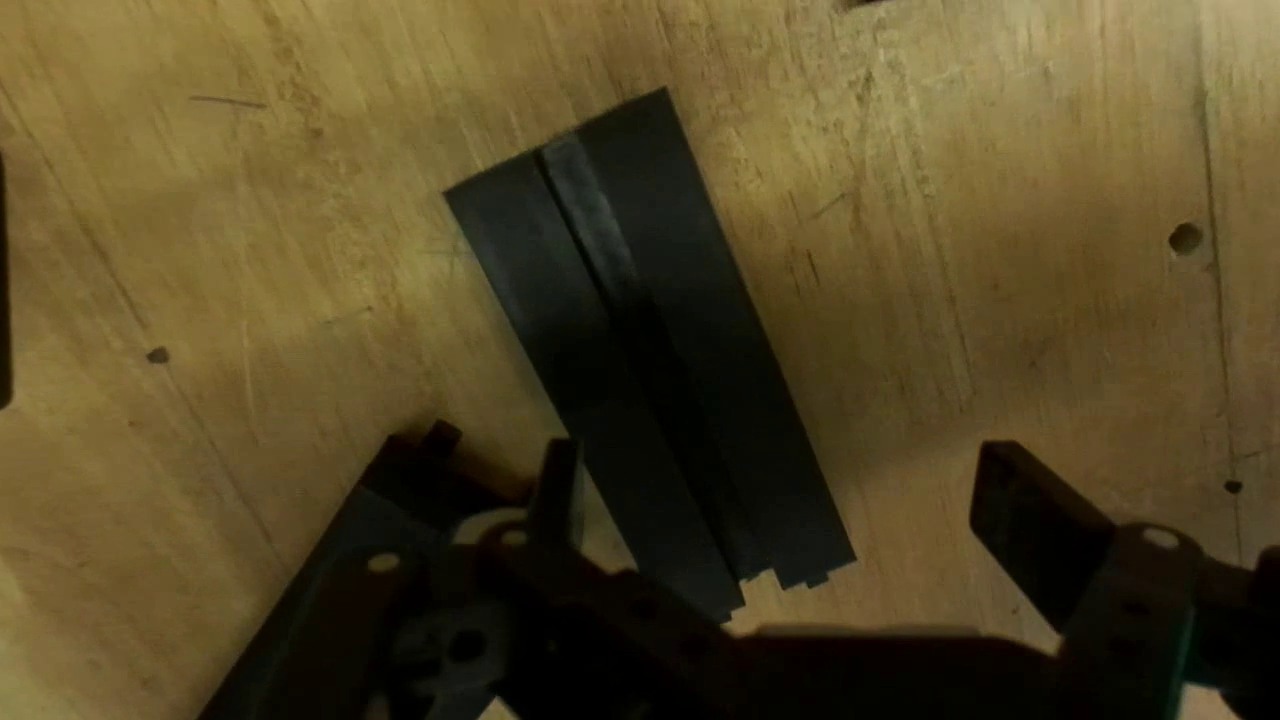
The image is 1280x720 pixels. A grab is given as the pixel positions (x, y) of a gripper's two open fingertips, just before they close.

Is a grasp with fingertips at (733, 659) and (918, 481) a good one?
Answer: No

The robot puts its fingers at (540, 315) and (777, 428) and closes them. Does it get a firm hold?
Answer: No

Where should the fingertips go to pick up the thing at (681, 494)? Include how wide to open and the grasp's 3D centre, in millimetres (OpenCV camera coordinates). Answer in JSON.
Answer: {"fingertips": [[537, 438], [800, 324]], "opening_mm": 85, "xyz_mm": [7, 5, 219]}

